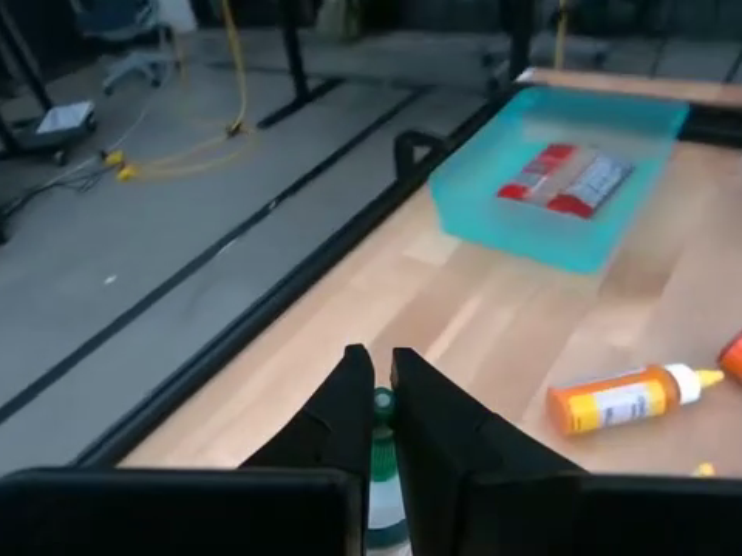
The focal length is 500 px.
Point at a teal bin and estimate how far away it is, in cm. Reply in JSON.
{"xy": [625, 124], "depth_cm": 58.9}
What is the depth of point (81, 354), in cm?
175.6
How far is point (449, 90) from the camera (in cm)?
289.2
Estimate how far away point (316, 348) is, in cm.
46.2
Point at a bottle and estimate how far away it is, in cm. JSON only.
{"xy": [591, 406], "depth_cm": 33.7}
